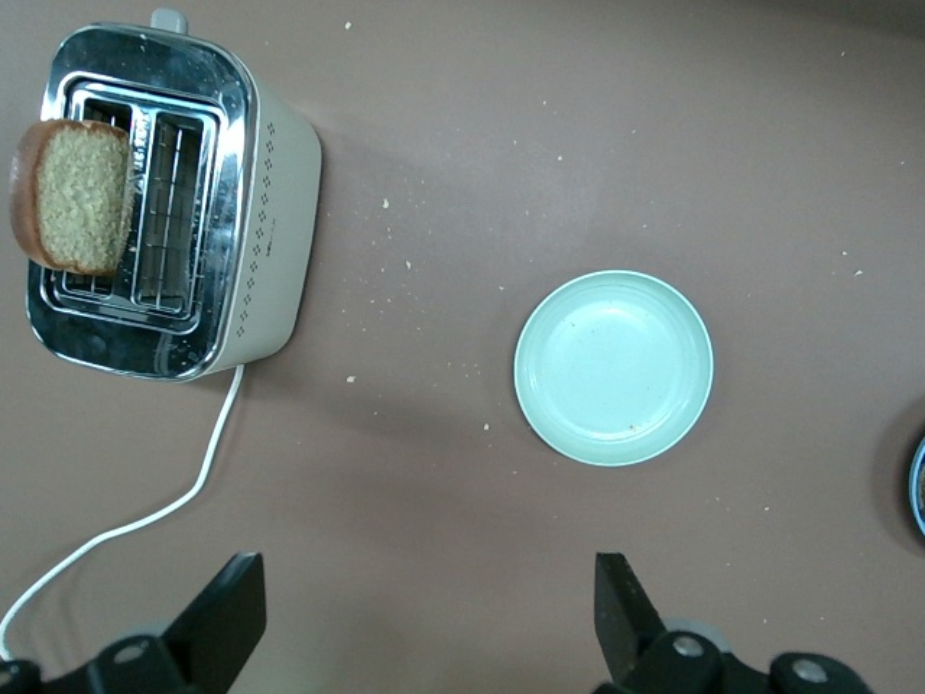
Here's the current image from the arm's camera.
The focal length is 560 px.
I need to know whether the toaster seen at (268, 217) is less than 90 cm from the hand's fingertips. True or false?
true
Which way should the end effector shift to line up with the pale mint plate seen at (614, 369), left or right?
right
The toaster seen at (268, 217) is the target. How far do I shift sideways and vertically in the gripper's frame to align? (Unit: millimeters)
left by 148, up by 144
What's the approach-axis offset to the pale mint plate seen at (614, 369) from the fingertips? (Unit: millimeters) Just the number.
413
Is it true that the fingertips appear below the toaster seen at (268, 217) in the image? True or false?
true
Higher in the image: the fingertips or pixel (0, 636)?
the fingertips
